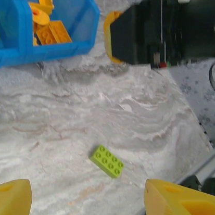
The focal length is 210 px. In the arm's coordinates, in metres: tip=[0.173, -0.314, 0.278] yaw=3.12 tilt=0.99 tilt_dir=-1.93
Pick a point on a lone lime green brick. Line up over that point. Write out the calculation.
Lone lime green brick: at (106, 161)
Spot straight below the gripper: (7, 207)
Offset right in the image ≈ 0.161 m
Offset up in the image ≈ 0.081 m
Image right, in the arm's axes = (cos(yaw), sin(yaw)) = (cos(3.12), sin(3.12)) = (-1.000, 0.022)
Image up, in the arm's axes = (-sin(yaw), cos(yaw)) = (-0.022, -1.000)
Move = offset right × image right + offset up × image up = 0.161 × (-1.000, 0.022) + 0.081 × (-0.022, -1.000) = (-0.163, -0.077) m
Goal = tip + move = (0.173, -0.314) + (-0.163, -0.077) = (0.010, -0.391) m
Distance to move = √((-0.163)² + (-0.077)²) = 0.180 m
Lined up before the move (within 0.02 m)? 0.180 ≥ 0.02, so no
